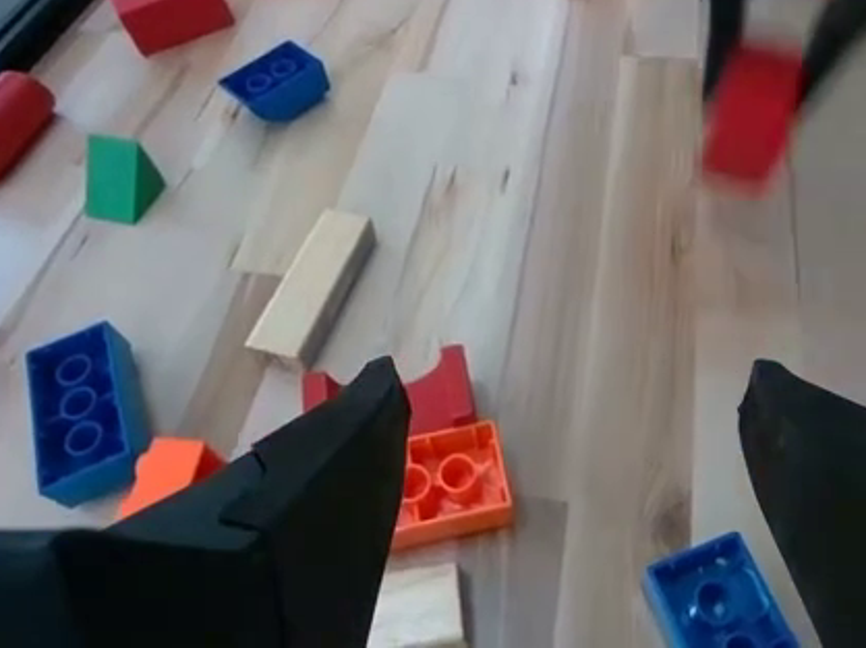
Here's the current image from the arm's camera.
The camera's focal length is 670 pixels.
Tell me if the orange block @ (454, 485) is up or down from the blue brick @ (280, 81) in this photo.
down

Keeping the blue brick @ (280, 81) where it is, which way must the orange block @ (454, 485) be moved to reach it, right or left?
left

Assuming the blue brick @ (280, 81) stays put, should the blue block @ (85, 398) be carried down or up in the picture to reach it?
up

Suppose the orange block @ (454, 485) doesn't move. Would the blue brick @ (280, 81) have to travel farther from the camera or closer to the camera to reach it?
closer

Considering only width, is the blue brick @ (280, 81) narrow enough to pass between fingers opened to 3 centimetres?
no

